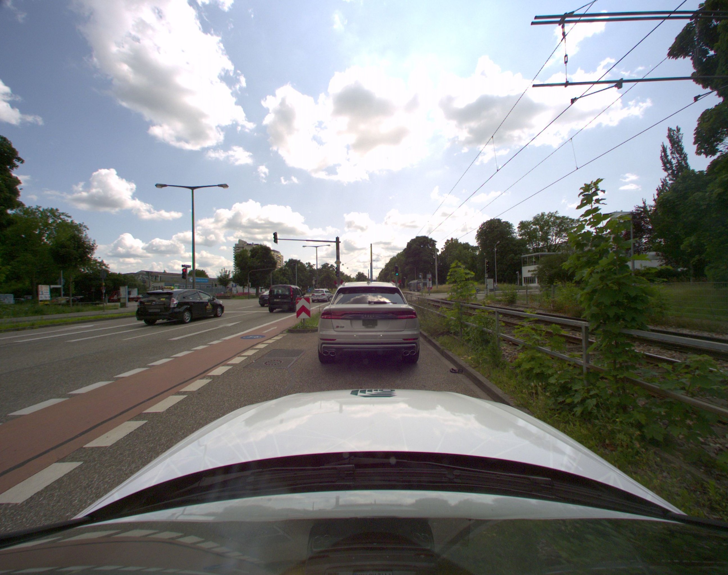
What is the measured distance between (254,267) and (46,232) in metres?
34.9

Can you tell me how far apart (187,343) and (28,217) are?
6443 cm

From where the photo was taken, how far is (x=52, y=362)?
228 inches

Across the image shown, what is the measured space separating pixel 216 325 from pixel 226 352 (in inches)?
244

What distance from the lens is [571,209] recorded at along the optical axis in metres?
3.10

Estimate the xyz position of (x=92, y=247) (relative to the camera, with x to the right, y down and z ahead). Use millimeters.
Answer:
(-24729, -3375, 24326)

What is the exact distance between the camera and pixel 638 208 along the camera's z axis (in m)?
22.1

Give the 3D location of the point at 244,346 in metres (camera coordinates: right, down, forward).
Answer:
(-3.28, 1.56, 7.14)

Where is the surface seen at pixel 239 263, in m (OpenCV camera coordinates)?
(-27.31, -4.73, 57.31)

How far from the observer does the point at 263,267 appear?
198 ft

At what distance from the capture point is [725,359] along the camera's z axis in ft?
17.1

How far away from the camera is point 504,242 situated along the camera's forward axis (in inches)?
2575

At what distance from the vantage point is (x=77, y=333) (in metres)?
9.81

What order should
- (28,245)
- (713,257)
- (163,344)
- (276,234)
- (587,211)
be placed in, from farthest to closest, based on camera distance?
(28,245), (276,234), (713,257), (163,344), (587,211)

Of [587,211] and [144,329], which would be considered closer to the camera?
[587,211]

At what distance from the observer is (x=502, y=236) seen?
225ft

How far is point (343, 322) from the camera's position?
15.8ft

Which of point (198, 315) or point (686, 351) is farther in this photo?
point (198, 315)

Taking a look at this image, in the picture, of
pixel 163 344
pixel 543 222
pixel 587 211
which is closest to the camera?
pixel 587 211

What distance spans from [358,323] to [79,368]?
5.55 meters

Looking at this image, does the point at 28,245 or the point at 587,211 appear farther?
the point at 28,245

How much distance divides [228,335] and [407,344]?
690 centimetres

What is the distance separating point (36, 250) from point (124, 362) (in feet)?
217
